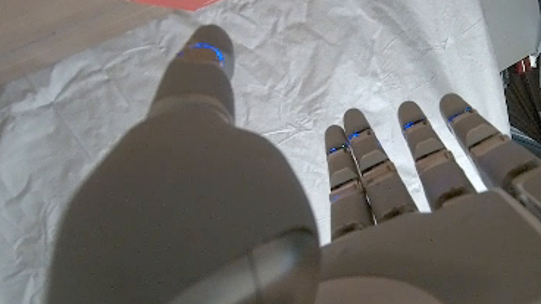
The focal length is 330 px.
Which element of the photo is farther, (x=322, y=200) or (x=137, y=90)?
(x=322, y=200)

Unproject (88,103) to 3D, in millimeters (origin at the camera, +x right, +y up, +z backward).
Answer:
(-362, 95, -763)

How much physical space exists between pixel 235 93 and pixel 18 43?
1.283ft

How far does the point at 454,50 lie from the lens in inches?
29.43

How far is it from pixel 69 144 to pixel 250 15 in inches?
17.81

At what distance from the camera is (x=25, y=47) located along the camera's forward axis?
476mm

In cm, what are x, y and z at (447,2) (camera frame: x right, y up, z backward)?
(42.8, 33.5, -70.6)

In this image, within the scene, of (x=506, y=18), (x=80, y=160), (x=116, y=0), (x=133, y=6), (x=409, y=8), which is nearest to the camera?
(x=116, y=0)

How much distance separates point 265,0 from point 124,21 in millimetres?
284

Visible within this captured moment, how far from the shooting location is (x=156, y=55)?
74.0 cm

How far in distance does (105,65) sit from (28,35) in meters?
0.337

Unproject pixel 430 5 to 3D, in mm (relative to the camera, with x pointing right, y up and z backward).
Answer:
(384, 327, -711)

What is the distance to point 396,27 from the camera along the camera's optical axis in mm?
719

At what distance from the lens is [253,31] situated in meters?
0.731

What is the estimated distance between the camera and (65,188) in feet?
2.658

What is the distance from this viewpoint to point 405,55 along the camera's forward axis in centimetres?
73.4

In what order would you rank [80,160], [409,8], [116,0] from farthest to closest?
[80,160] > [409,8] > [116,0]

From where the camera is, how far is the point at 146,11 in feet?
1.800

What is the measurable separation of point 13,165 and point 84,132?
0.138m

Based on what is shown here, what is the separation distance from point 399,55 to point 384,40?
50mm

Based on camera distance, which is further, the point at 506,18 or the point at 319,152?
the point at 506,18

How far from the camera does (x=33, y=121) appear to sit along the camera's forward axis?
2.494 ft
